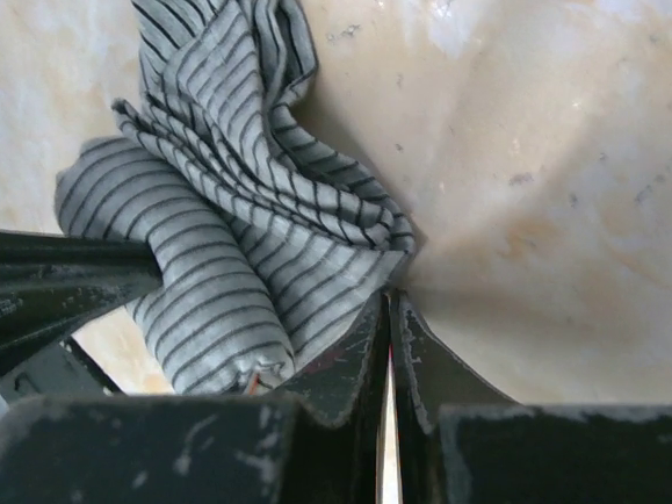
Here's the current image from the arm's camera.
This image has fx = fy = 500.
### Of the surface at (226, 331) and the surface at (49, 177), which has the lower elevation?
The surface at (49, 177)

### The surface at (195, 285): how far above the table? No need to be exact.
3 cm

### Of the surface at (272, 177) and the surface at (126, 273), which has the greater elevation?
The surface at (126, 273)

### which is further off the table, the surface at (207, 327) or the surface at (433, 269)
The surface at (207, 327)

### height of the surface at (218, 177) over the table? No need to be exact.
2 cm

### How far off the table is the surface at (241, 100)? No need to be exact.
2 cm

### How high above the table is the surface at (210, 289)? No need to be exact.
3 cm

